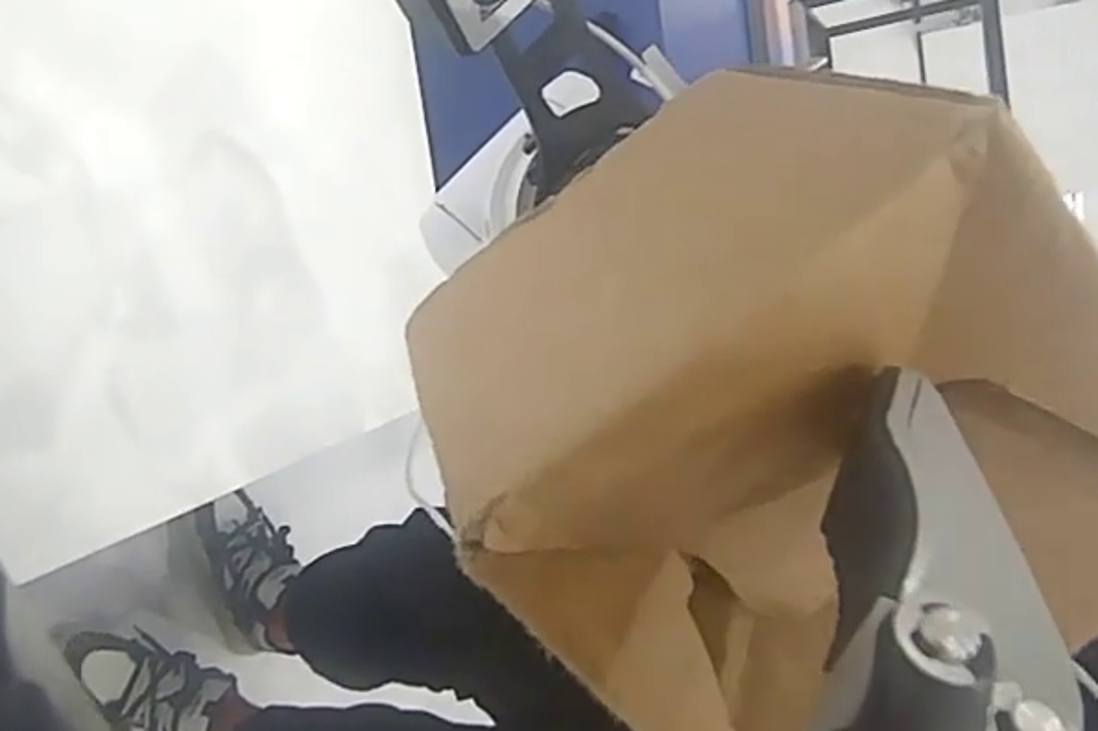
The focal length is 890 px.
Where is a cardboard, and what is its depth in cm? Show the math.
Pixel: (639, 384)
Opposite edges: (512, 607), (1088, 236)
Size in the image = sqrt((1088 - 512)^2 + (607 - 236)^2) = 685 px
Actual size ≈ 9.8 cm
Distance = focal length * actual size / size in the image = 890 * 9.8 / 685 = 12.7 cm
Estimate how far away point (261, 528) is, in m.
1.355
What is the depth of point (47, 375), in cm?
39.8
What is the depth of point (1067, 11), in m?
5.880
